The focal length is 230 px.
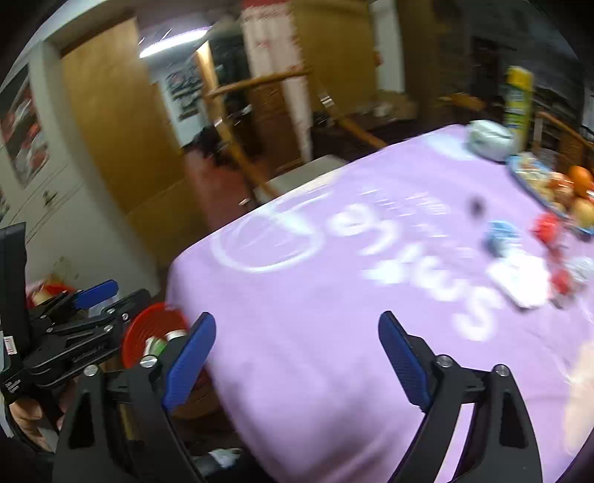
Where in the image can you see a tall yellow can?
(518, 100)

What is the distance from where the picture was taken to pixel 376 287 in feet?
0.746

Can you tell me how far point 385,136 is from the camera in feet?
5.690

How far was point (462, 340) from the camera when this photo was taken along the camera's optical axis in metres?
0.165

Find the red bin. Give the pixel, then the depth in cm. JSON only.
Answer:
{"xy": [156, 331], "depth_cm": 51.2}

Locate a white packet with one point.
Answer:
[524,282]

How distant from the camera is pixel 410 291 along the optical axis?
215mm

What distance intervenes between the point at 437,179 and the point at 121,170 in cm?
161.1

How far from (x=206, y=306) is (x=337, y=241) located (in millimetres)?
172

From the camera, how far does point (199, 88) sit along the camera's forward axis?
3545 millimetres

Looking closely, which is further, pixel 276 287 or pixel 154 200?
pixel 154 200

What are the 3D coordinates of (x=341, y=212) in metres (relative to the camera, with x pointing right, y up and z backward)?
(0.060, 0.057, -0.315)

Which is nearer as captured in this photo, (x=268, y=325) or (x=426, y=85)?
(x=268, y=325)

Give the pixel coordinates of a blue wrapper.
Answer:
[501, 237]

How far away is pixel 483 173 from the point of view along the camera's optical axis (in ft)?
1.171

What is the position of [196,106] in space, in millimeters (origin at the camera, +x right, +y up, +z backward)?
(-2001, 2863, -3487)

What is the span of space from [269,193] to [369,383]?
0.591 metres

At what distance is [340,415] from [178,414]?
1.807ft

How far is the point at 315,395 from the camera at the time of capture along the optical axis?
0.162 m

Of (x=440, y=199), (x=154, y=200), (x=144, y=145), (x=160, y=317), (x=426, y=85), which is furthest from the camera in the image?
(x=426, y=85)

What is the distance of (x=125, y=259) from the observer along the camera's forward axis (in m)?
1.035
